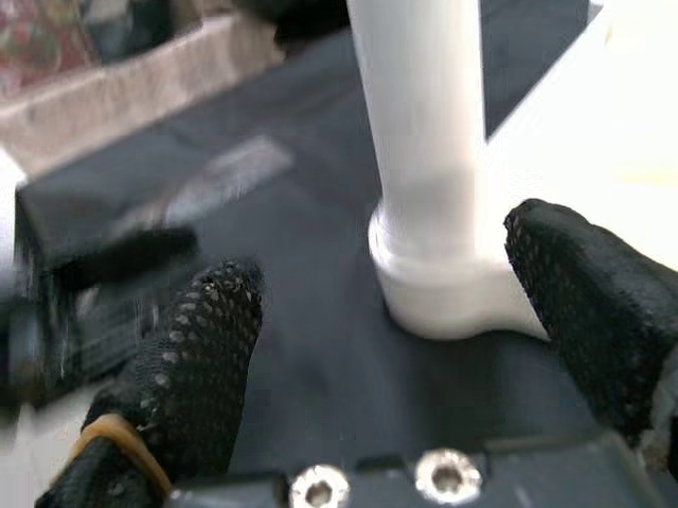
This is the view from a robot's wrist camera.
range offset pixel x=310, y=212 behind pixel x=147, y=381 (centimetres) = 22.2
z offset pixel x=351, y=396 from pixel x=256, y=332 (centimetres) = 8.5
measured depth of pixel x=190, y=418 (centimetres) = 6.4
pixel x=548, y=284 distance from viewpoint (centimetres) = 8.4
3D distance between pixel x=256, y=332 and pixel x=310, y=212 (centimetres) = 19.5
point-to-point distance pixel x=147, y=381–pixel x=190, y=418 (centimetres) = 0.8
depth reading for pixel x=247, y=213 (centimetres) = 29.2
